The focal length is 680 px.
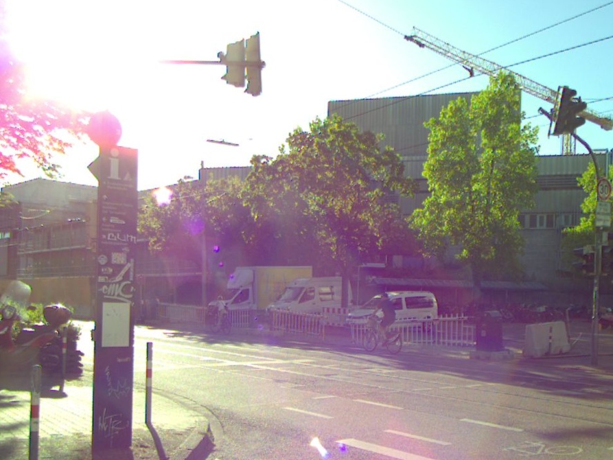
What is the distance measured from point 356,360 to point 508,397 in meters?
5.78

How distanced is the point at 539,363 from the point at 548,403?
7.51 metres

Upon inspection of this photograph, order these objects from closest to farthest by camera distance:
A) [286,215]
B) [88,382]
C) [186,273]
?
[88,382], [286,215], [186,273]

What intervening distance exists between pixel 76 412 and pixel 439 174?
40.9 meters

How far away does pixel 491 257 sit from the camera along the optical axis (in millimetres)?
45121

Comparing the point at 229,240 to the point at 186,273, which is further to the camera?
the point at 186,273

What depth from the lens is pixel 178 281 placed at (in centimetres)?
4569

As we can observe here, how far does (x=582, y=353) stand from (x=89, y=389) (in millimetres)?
17877

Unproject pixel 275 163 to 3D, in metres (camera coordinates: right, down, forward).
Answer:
(-1.64, -3.15, 34.35)

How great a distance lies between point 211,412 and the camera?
8989 mm

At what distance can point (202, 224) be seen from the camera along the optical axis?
143 feet

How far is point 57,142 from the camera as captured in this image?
855 inches

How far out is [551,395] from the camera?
11121mm

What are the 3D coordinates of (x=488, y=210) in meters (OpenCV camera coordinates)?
(11.87, -1.15, 46.20)

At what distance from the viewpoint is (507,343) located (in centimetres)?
2404

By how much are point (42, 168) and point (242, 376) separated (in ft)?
48.2

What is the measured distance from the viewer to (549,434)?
7808mm

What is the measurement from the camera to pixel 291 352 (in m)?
18.0

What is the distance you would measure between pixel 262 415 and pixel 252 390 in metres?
2.48

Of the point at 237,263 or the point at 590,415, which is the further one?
the point at 237,263

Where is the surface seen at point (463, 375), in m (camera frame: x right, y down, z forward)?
(3.09, 2.81, 13.62)

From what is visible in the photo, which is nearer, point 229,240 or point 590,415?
point 590,415

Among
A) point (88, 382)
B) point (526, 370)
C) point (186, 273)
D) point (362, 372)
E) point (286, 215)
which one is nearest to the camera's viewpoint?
point (88, 382)
